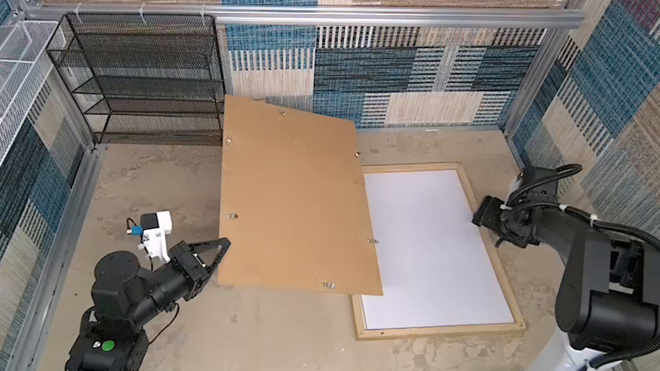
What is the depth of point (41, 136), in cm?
103.4
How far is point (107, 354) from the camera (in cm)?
55.8
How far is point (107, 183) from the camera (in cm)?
113.5
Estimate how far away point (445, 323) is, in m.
0.878
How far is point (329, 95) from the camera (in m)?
1.191
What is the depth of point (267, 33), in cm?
104.4
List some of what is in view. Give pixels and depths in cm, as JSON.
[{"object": "black wire mesh shelf", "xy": [117, 63], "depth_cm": 108.3}]
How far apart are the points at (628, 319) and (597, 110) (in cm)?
59.0
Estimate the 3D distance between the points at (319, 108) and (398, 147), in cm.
24.3
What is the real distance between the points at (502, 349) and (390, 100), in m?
0.666
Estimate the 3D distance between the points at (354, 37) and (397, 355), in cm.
71.6
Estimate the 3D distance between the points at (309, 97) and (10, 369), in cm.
92.2
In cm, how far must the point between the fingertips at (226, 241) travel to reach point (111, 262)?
20.5
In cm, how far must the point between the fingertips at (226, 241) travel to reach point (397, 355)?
41.5
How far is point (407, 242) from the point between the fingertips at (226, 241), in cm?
46.1
